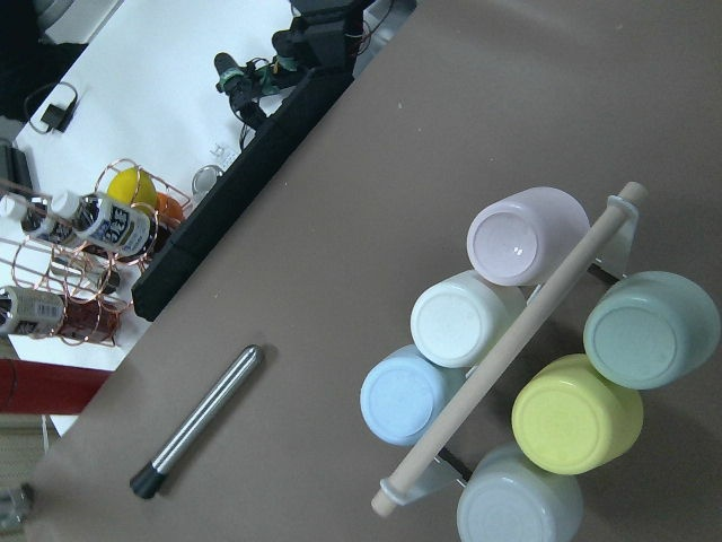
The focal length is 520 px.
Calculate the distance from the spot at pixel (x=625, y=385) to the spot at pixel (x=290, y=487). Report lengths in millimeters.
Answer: Approx. 351 mm
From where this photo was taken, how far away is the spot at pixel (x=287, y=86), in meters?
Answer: Approx. 0.809 m
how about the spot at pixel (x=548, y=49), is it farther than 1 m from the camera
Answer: No
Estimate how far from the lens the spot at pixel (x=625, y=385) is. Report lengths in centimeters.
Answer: Approx. 31.4 cm
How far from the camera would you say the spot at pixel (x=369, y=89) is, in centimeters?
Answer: Approx. 62.6 cm
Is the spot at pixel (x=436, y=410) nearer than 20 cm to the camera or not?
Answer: No
